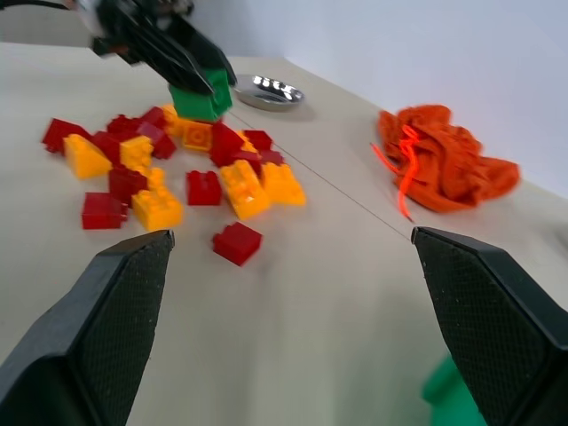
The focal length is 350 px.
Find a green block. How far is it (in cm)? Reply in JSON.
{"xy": [192, 106], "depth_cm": 28.6}
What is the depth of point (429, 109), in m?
0.593
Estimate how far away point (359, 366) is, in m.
0.234
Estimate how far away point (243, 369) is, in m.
0.214
